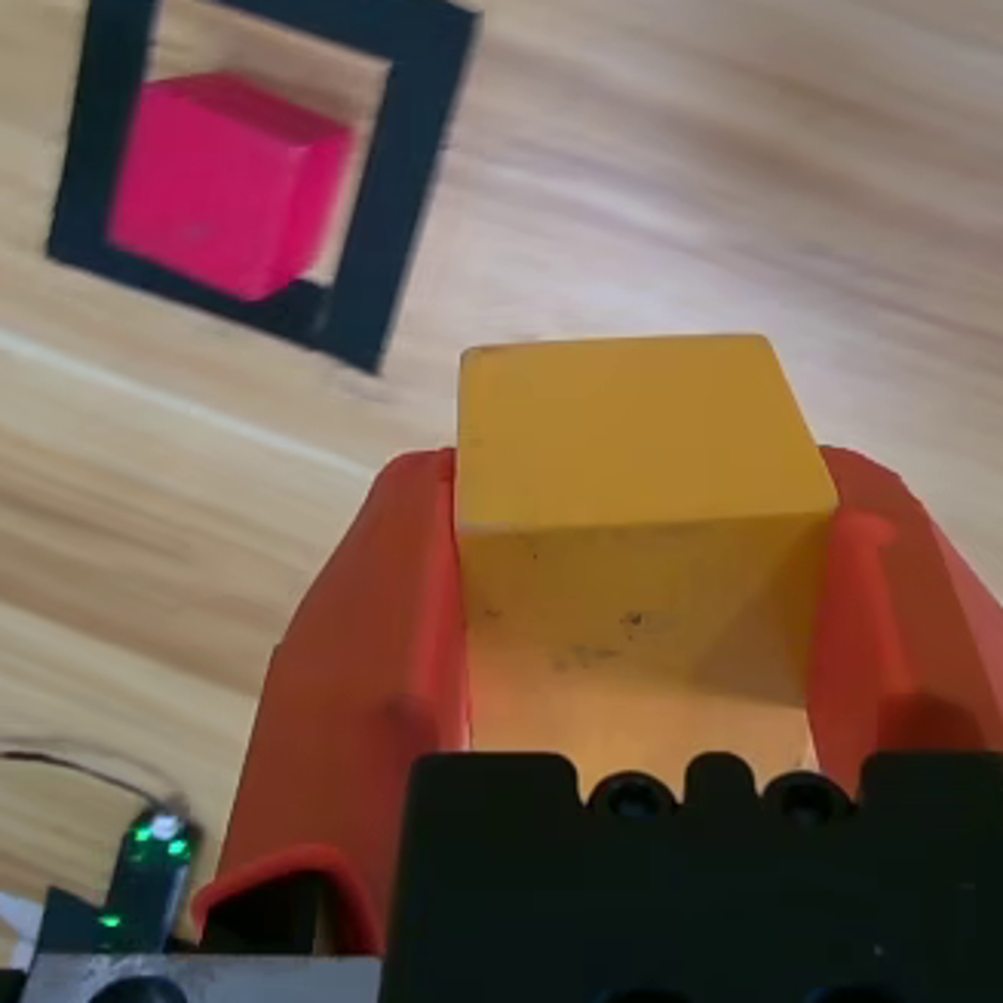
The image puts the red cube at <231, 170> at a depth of 0.278 m.
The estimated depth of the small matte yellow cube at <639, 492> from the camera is 0.129 m.
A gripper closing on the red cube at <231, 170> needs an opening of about 0.052 m.
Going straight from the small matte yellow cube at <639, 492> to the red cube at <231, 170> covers 0.185 m.
